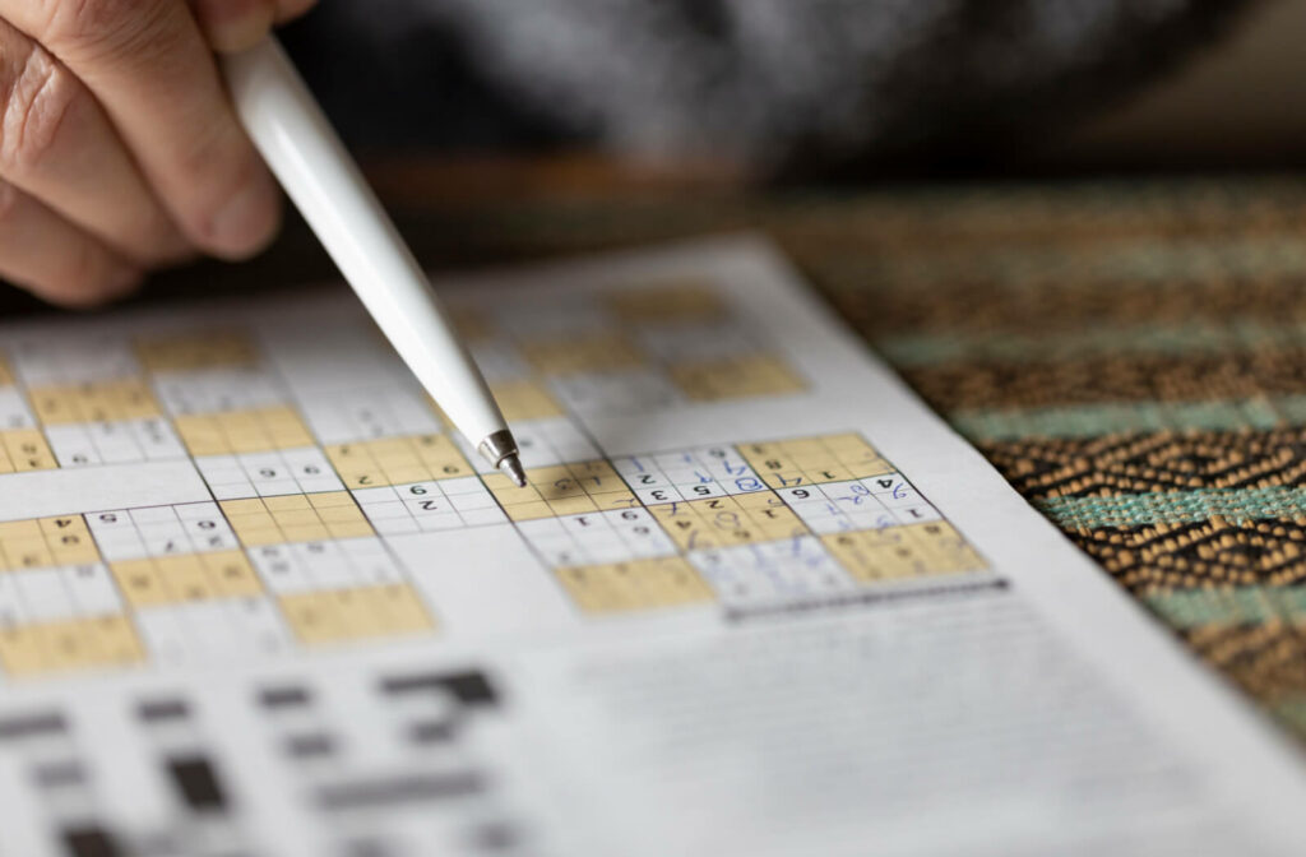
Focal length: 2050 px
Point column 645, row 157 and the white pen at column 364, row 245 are 13.5 centimeters apart.
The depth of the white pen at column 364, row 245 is 31.3 centimeters.
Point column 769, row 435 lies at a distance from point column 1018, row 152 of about 14.2 centimeters.
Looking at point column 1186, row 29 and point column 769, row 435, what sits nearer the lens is point column 769, row 435.
